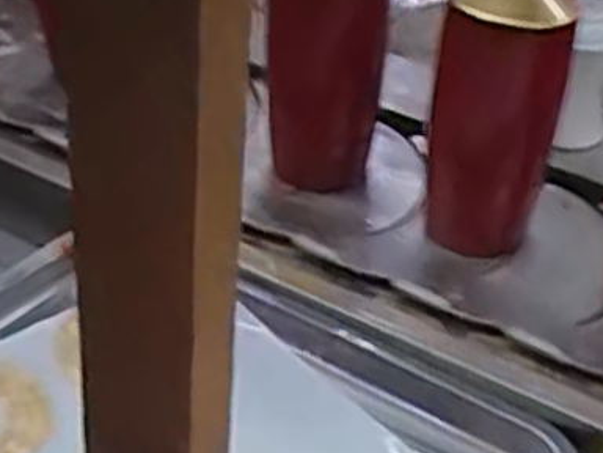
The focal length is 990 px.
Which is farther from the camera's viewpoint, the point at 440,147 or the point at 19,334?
the point at 440,147

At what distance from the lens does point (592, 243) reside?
71.2 centimetres

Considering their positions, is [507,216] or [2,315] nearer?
[2,315]

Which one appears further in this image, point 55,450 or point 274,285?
point 274,285

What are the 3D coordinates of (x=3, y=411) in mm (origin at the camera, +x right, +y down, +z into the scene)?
(-157, 98, 540)

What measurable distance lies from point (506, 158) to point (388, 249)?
107 millimetres

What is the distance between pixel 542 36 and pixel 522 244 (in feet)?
0.523

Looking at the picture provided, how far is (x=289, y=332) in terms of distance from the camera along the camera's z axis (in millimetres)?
597

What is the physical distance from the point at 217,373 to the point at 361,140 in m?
0.475

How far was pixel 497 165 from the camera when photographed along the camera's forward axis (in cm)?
63.7

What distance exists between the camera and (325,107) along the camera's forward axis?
686mm

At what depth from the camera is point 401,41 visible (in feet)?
3.214

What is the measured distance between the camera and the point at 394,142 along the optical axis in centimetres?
76.0

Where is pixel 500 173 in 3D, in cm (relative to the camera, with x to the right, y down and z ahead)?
(12.9, -3.4, 63.8)

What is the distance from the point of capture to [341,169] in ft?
2.384

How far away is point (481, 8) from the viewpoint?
575 mm

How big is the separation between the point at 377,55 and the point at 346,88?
0.113 ft

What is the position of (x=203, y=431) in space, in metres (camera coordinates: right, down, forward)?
(-0.027, 0.056, 0.276)

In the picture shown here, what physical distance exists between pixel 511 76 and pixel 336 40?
0.125 metres

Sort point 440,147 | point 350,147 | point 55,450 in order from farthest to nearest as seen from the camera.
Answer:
point 350,147 > point 440,147 > point 55,450

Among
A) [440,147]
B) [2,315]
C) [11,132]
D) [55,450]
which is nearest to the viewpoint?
[55,450]

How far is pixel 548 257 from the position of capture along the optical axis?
69.6 cm

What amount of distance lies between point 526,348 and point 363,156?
0.722 feet
